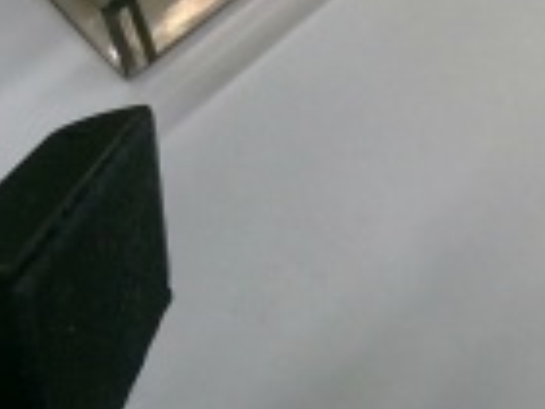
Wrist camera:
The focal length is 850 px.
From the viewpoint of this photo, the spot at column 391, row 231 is 0.185 m away.
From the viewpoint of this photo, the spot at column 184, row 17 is 0.194 m away.
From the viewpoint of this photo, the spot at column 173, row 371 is 0.178 m away.
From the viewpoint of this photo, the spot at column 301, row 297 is 0.181 m away.
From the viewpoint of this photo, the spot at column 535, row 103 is 0.193 m away.
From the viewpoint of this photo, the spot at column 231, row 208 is 0.189 m away.
